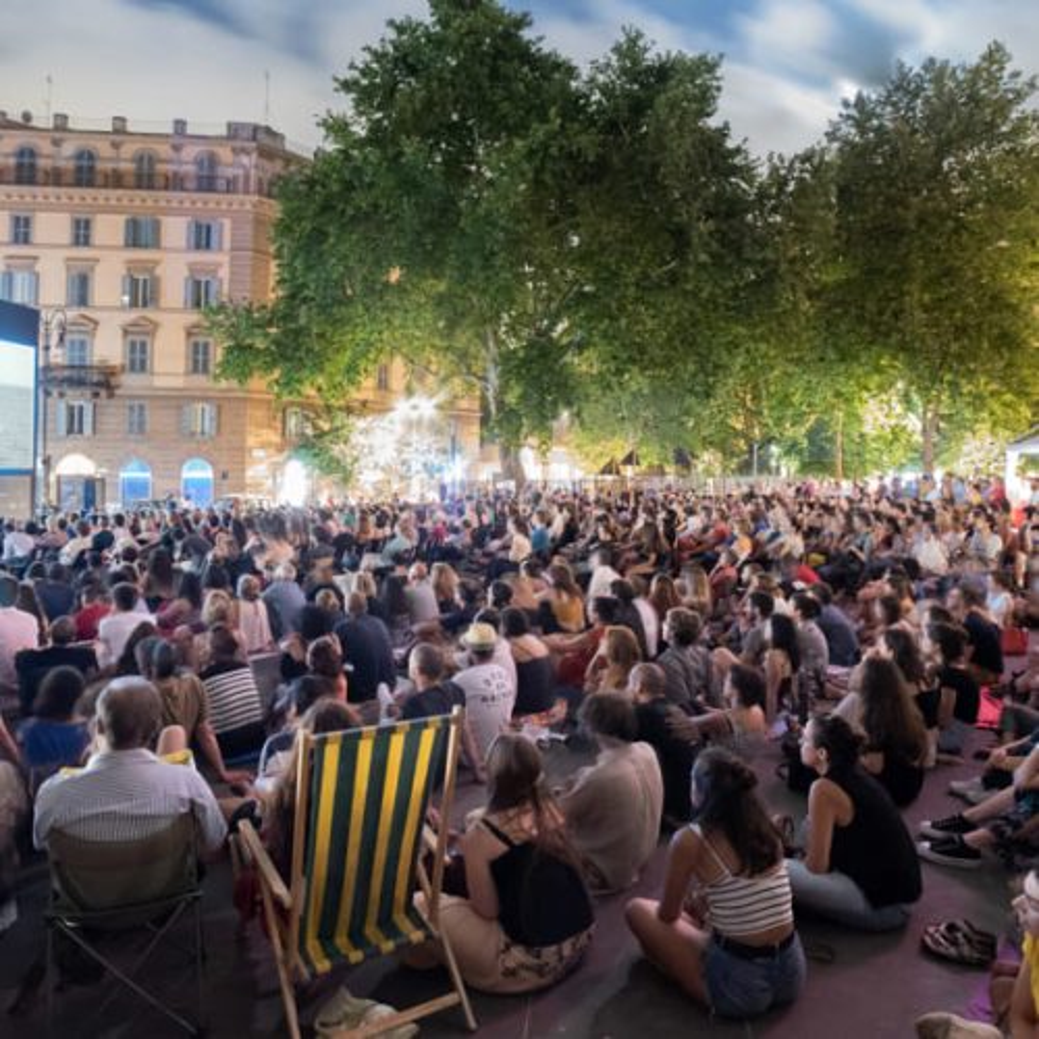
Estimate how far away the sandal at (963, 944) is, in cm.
428.1
